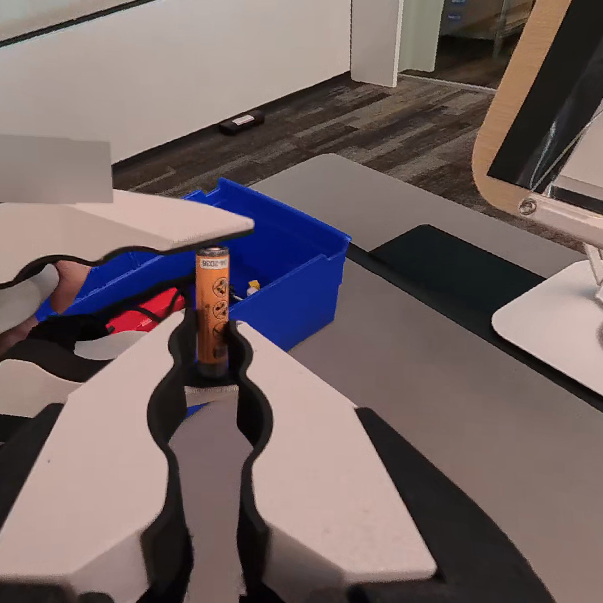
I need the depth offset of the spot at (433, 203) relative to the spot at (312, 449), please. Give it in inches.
23.6 inches

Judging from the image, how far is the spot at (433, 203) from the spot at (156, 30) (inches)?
100.6 inches

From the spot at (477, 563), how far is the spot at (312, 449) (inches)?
1.2 inches

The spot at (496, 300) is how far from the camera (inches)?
20.6 inches

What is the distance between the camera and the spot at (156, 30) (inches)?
102.5 inches

